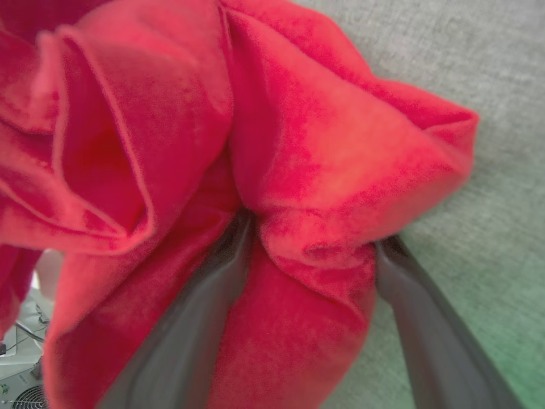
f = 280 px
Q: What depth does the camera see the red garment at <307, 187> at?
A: Approx. 8.2 cm
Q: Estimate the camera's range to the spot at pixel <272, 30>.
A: Approx. 8.6 cm
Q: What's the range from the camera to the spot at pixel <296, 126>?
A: Approx. 8.5 cm
